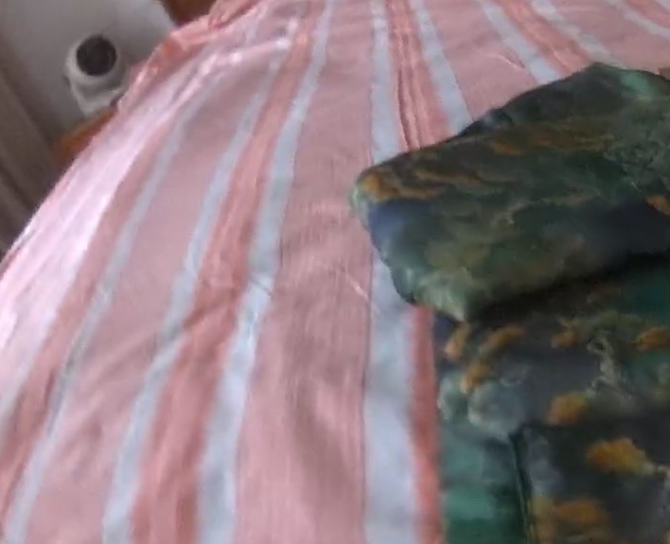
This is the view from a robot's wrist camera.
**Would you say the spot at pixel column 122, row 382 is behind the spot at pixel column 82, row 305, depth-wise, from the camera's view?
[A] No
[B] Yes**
[A] No

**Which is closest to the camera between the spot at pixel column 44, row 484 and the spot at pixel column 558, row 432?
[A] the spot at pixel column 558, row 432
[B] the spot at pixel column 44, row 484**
[A] the spot at pixel column 558, row 432

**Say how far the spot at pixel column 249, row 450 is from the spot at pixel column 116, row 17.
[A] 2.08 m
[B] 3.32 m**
[A] 2.08 m

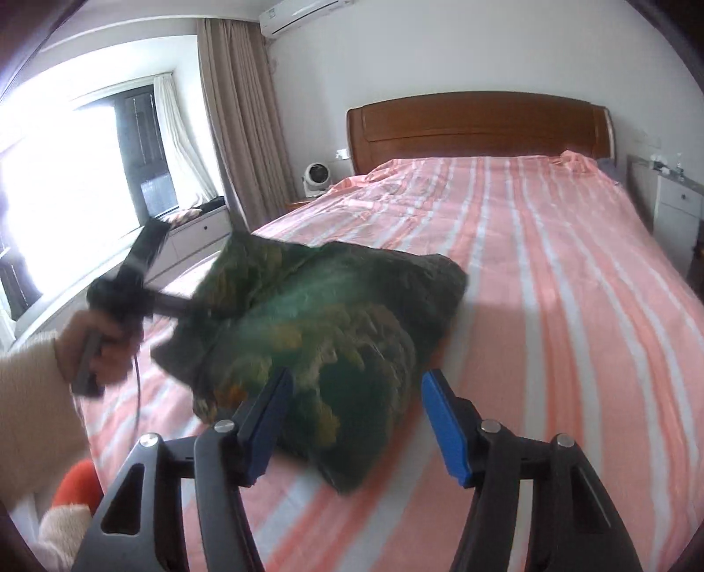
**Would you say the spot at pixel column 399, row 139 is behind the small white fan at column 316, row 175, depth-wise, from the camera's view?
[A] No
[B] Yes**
[A] No

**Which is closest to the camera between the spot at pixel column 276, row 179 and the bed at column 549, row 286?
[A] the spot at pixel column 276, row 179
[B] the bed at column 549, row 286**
[B] the bed at column 549, row 286

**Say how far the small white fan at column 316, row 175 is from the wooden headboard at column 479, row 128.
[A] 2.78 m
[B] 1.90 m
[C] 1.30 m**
[C] 1.30 m

